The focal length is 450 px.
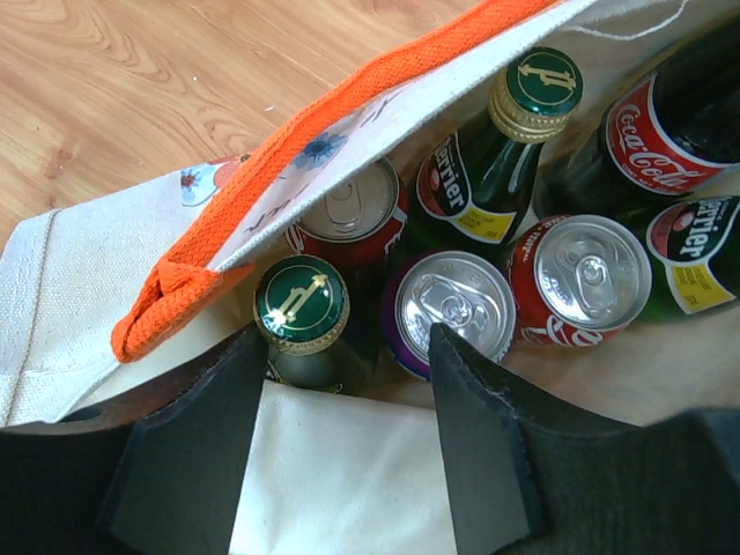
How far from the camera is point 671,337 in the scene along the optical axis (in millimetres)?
308

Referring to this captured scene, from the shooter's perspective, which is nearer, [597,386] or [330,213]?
[330,213]

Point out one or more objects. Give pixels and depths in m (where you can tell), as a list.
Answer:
- red can [343,208]: 0.206 m
- orange strap [289,150]
- gold-capped bottle [301,304]: 0.131 m
- purple can [453,303]: 0.204 m

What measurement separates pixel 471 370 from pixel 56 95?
39.3 cm

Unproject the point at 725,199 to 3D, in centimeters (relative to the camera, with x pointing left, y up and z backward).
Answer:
(-16.2, 3.4, -20.1)

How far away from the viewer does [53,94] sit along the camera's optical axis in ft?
1.129

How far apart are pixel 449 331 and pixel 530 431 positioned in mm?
72

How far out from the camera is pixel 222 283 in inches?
4.55

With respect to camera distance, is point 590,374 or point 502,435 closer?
point 502,435

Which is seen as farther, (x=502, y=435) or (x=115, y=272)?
(x=115, y=272)

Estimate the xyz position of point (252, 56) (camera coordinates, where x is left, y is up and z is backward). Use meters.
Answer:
(0.090, 0.172, -0.353)

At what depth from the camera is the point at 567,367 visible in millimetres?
297

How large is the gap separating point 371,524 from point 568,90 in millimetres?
169

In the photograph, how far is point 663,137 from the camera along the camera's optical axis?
0.191 meters

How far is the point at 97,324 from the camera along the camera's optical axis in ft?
0.507

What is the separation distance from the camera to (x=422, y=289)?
0.205m

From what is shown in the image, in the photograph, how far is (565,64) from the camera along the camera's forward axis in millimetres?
142

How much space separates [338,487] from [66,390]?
10.3 cm
